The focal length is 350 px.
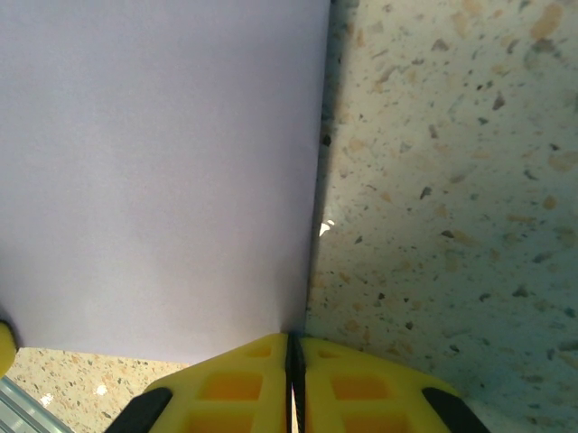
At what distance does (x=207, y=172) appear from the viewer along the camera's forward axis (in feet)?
0.269

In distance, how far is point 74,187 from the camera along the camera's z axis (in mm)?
96

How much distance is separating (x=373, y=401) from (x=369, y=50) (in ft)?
0.202

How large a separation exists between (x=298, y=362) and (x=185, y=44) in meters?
0.074

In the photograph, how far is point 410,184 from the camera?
6.8 centimetres

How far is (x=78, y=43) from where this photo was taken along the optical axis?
3.13 inches

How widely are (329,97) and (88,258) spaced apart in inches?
3.33

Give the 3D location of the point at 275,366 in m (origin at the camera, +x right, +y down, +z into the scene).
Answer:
(-0.003, 0.029, 0.071)

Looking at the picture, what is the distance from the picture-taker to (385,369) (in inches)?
2.73

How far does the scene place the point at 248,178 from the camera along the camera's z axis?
7.9 cm

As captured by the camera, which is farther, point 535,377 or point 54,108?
point 54,108

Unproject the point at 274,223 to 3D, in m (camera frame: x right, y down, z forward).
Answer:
(-0.004, 0.001, 0.081)

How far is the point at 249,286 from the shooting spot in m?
0.089

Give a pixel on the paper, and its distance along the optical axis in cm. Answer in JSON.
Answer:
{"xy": [163, 171], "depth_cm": 8.6}

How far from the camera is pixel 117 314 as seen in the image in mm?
112

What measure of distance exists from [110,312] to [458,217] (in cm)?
10.5

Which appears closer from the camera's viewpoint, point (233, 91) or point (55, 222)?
point (233, 91)

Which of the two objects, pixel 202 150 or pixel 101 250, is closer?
pixel 202 150
